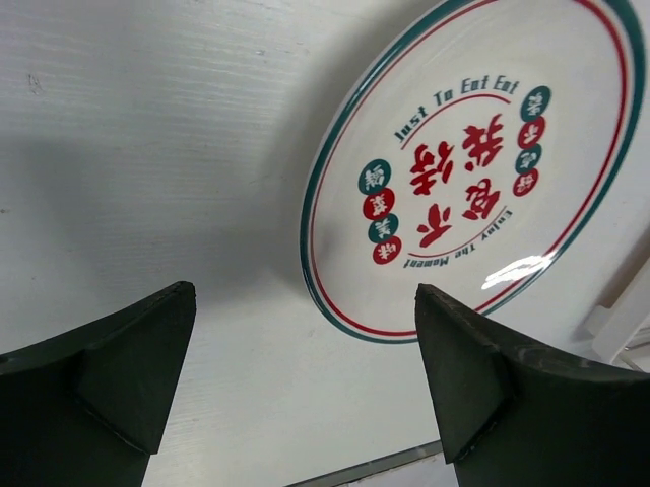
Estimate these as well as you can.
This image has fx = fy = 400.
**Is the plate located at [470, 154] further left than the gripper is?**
no

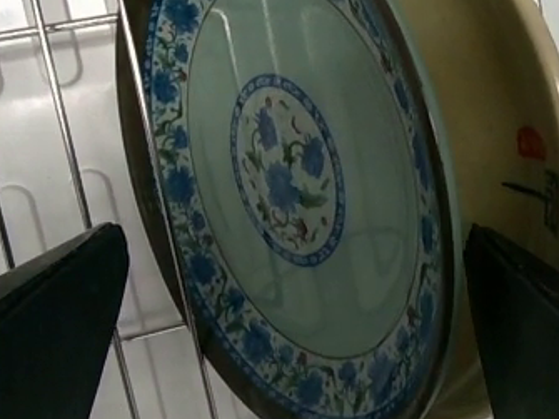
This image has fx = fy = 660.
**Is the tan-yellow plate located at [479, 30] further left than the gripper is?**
no

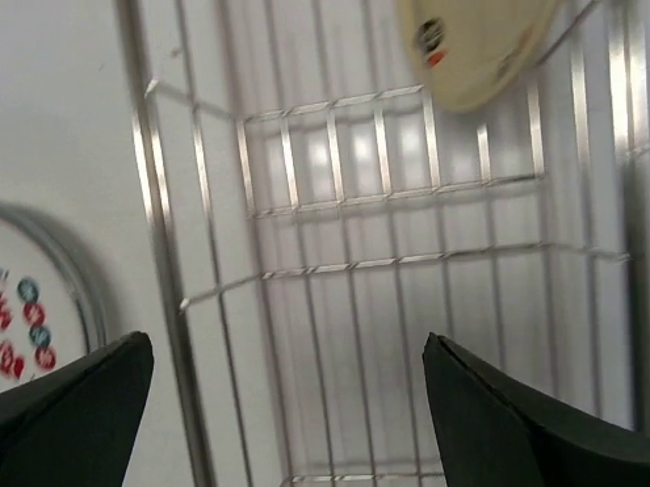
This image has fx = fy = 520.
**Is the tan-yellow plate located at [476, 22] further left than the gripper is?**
no

